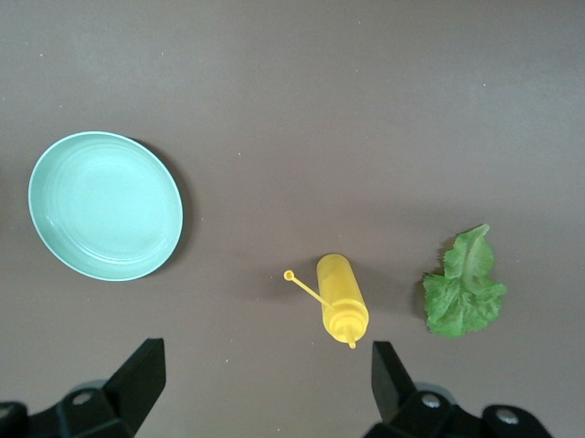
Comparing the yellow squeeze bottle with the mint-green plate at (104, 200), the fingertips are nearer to the yellow squeeze bottle.
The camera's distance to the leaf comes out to 19.6 in.
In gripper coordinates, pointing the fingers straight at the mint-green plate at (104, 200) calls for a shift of 9.5 in to the left and 2.0 in up.
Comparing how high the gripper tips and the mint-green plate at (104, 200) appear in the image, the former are lower.
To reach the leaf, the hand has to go right.
